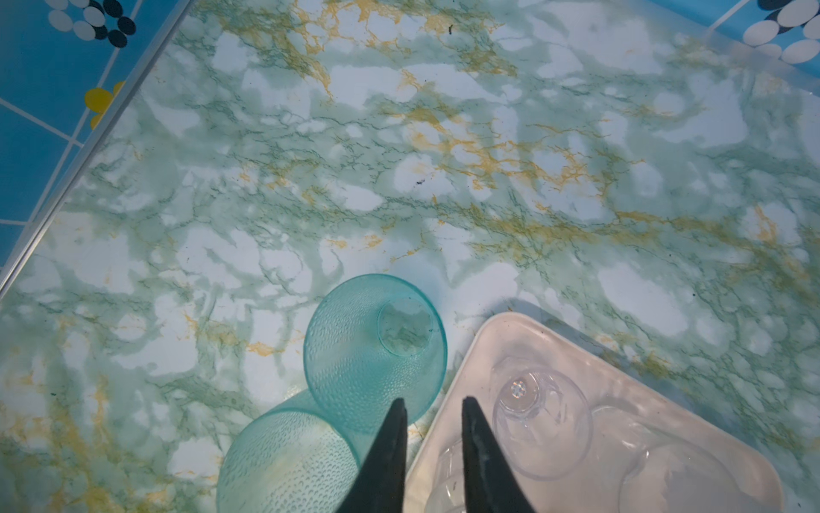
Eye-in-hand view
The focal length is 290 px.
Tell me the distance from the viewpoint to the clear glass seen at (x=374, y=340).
about 15.9 cm
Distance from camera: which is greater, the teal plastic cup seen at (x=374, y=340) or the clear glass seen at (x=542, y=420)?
the clear glass
